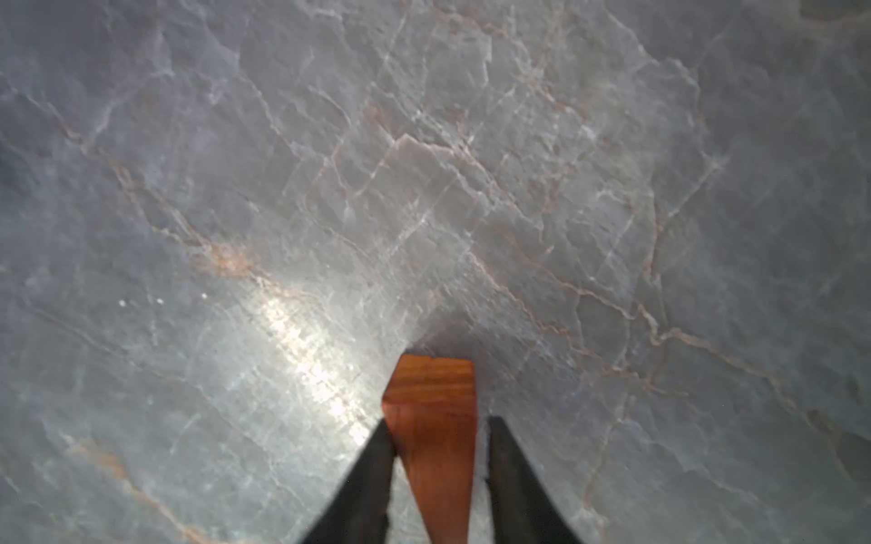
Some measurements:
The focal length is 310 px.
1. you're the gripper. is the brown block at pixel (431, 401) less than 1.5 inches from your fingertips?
Yes
